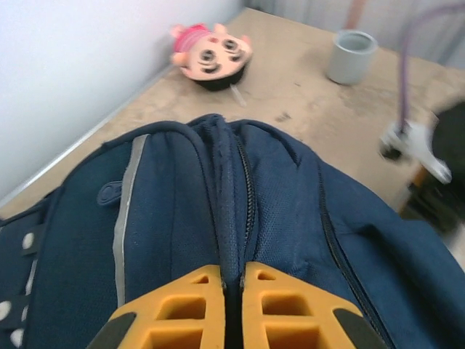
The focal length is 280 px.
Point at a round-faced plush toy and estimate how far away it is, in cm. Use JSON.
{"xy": [213, 58], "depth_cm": 49.2}
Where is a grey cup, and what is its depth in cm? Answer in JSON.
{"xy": [354, 47], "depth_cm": 54.6}
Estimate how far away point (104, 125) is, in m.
0.514
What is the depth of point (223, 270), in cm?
8.1
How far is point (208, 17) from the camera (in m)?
0.703
